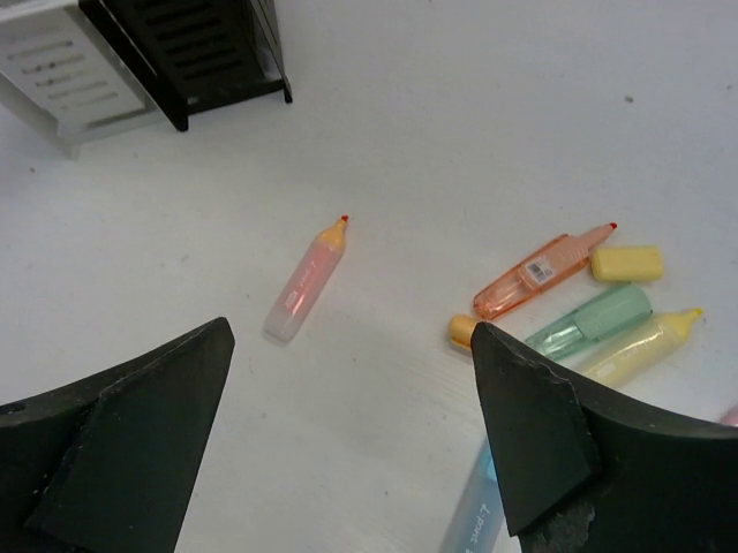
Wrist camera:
1. is the orange highlighter at pixel column 565, row 256 thinner than 0.012 m across
Options: No | Yes
No
2. Work out how far the slatted organiser at pixel column 58, row 60 is from the camera's viewpoint.
Options: 1.837 m | 1.045 m | 0.338 m | 0.595 m
0.338 m
3. What's the spatial distance between the slatted organiser at pixel column 58, row 60 and the orange highlighter at pixel column 565, row 256?
Options: 0.399 m | 0.818 m
0.399 m
